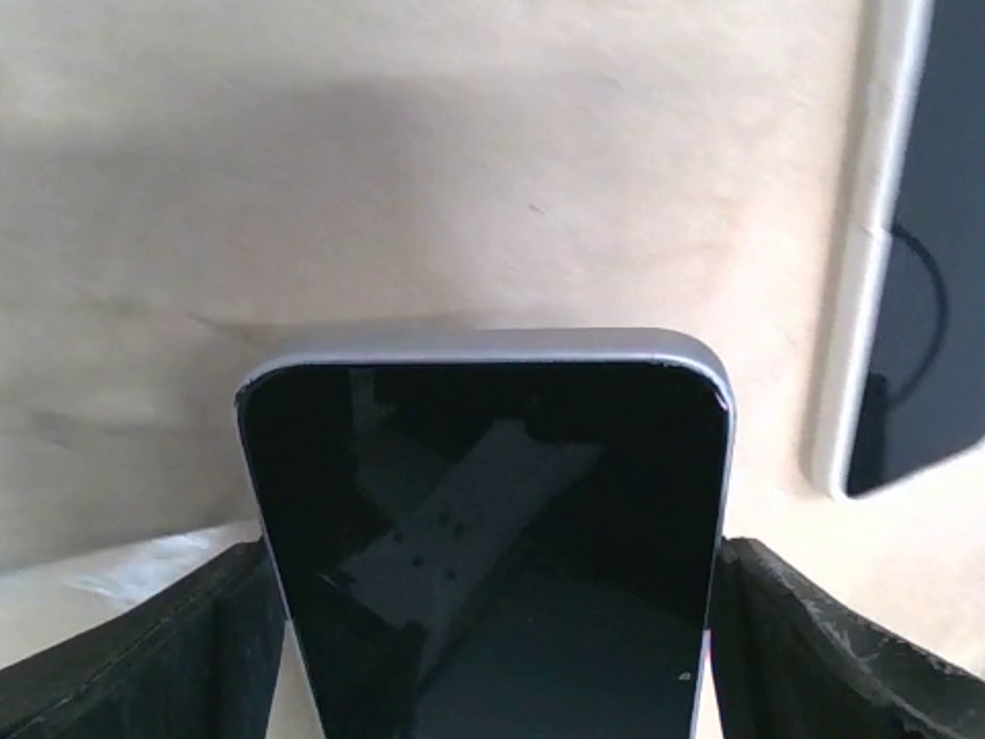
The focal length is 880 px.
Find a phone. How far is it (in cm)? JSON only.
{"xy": [490, 467], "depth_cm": 12.6}
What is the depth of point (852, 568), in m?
0.277
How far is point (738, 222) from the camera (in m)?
0.185
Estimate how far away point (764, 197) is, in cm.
18.6
